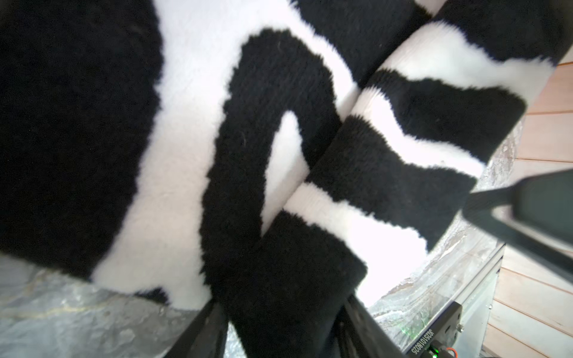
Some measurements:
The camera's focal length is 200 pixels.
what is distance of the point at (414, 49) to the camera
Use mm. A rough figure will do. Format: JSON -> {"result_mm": 94}
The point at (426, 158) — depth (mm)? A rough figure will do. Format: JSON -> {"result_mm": 92}
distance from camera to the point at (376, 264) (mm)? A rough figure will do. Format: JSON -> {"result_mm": 79}
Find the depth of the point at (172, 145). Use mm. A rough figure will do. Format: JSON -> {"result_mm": 64}
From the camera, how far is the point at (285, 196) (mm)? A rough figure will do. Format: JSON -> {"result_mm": 89}
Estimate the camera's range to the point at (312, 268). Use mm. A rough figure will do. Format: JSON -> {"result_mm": 75}
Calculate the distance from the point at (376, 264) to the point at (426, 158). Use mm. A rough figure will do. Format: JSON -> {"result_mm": 52}
